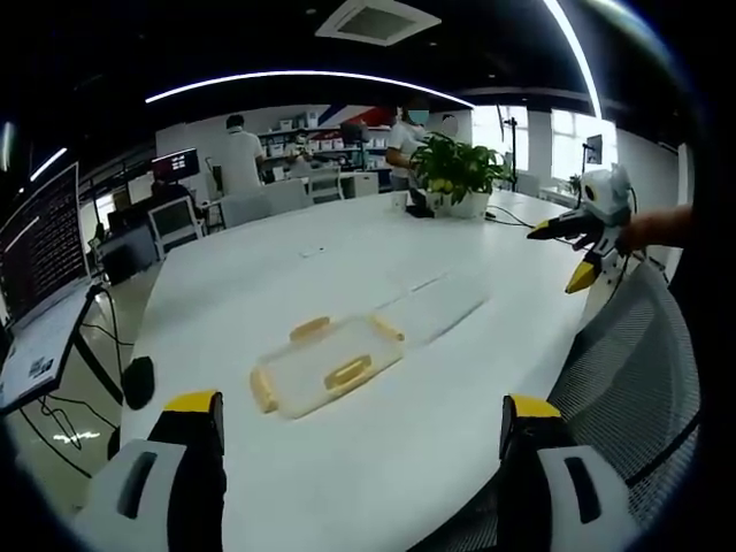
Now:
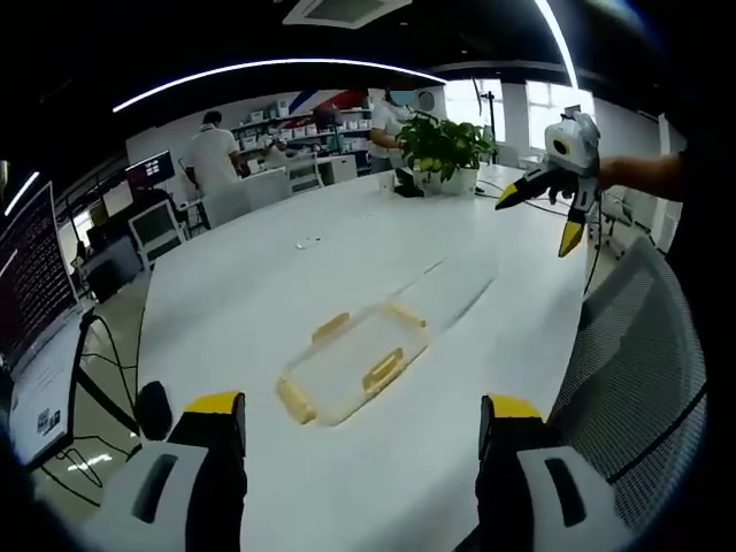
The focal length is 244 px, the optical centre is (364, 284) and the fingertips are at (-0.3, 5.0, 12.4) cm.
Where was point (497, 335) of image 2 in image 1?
[479, 355]
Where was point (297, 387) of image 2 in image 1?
[267, 379]
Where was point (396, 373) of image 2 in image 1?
[364, 378]
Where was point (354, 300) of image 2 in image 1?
[343, 308]
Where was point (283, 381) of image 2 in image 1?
[256, 372]
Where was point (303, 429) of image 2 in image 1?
[265, 418]
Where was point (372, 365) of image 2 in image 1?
[336, 367]
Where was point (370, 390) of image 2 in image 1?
[334, 390]
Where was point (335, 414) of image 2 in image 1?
[296, 408]
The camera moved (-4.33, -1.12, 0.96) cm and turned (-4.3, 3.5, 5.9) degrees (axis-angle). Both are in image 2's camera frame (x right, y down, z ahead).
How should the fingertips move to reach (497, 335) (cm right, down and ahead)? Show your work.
Match in image 1: (479, 355)
Lens distortion: too large to triangulate
Depth ~ 29.1 cm
Right of the camera ~ 18.1 cm
Down from the camera ~ 6.9 cm
Offset = (right, down, depth) - fingertips = (18.1, 6.9, 29.1) - (-0.3, 5.0, 12.4) = (18.4, 1.9, 16.7) cm
If I closed now, would that point be between the fingertips? no
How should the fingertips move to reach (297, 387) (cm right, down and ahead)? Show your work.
Match in image 1: (267, 379)
Lens distortion: too large to triangulate
Depth ~ 26.5 cm
Right of the camera ~ -7.9 cm
Down from the camera ~ 12.3 cm
Offset = (right, down, depth) - fingertips = (-7.9, 12.3, 26.5) - (-0.3, 5.0, 12.4) = (-7.6, 7.3, 14.1) cm
If I closed now, would that point be between the fingertips? no
